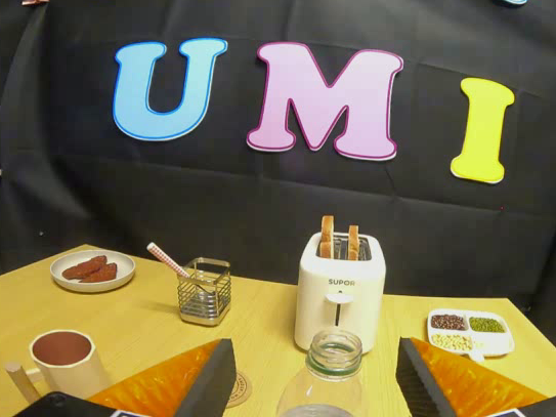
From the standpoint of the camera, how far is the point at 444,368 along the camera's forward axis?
0.102m

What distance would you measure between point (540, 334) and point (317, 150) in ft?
2.113

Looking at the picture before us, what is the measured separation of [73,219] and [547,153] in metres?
1.372

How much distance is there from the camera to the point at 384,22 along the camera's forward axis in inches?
26.60

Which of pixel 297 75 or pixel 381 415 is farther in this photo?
pixel 297 75

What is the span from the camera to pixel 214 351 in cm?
12.8

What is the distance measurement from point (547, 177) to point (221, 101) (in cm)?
86.2

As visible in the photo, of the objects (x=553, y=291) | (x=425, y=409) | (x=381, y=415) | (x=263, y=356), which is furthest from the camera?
(x=553, y=291)

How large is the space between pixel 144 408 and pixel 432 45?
0.889 metres

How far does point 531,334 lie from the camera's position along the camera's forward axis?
0.438 metres

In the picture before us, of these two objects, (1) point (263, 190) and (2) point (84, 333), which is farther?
(1) point (263, 190)

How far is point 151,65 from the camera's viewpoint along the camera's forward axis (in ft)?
2.550

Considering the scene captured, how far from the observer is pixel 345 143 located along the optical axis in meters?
0.724

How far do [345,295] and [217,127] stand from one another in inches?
21.71

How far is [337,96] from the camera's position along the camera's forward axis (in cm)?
71.3

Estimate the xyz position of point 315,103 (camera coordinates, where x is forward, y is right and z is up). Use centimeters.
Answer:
(72.3, 8.1, 27.2)

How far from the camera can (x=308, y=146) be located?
0.738m

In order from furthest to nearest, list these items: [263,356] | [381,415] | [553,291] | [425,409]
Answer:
[553,291] > [263,356] > [381,415] > [425,409]

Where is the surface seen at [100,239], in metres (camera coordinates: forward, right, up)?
(0.900, -0.531, -0.102)

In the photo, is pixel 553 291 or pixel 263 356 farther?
pixel 553 291

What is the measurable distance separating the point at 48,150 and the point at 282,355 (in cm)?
97.4

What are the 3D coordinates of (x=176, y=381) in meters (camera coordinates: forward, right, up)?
(0.104, -0.039, -0.072)

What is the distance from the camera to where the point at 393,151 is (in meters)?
0.709
